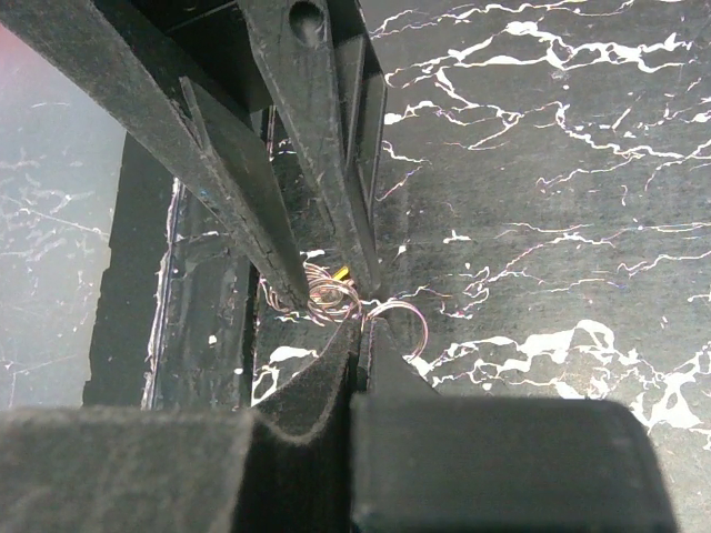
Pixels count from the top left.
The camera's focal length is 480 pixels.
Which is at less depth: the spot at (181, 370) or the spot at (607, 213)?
The spot at (607, 213) is nearer.

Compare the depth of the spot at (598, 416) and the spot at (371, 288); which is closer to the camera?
The nearer one is the spot at (598, 416).

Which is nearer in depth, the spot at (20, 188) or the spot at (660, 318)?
Going with the spot at (660, 318).

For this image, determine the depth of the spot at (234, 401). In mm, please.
Estimated at 312mm.

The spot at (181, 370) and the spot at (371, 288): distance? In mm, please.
Around 226mm, point to point.

